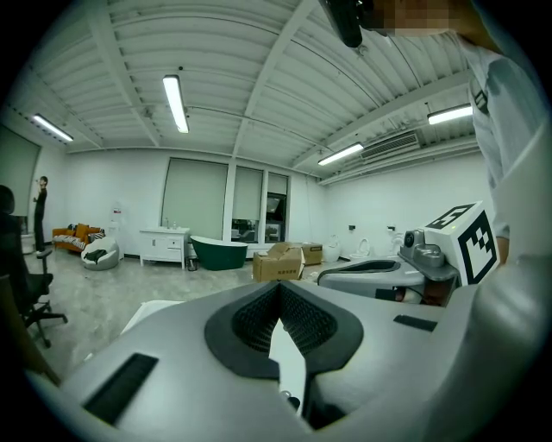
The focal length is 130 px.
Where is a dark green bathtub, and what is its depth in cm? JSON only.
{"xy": [219, 252], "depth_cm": 254.1}
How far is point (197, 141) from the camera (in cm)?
262.6
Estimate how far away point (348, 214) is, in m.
3.85
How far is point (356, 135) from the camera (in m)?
2.21
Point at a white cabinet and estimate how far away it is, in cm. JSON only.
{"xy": [164, 246], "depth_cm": 218.3}
